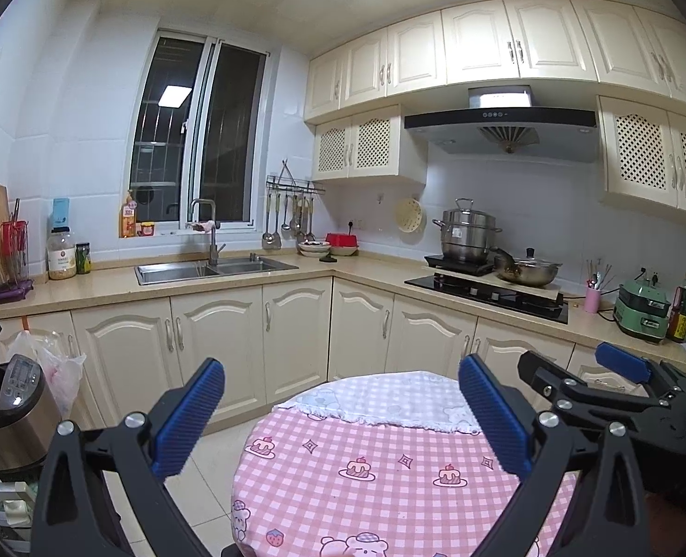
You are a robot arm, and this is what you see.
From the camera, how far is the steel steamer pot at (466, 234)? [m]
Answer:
1.225 m
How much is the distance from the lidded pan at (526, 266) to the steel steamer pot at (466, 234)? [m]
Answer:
0.334 m
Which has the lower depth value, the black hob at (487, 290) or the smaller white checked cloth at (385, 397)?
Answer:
the smaller white checked cloth
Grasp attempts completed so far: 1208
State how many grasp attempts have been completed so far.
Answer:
So far, 1208 grasp attempts have been completed.
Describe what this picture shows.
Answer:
A kitchen with cream cabinets, a sink under a window, pots by a black stove, and a table with a pink checked cloth in front, with black and blue gripper parts at the edges.
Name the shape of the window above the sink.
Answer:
A tall rectangle
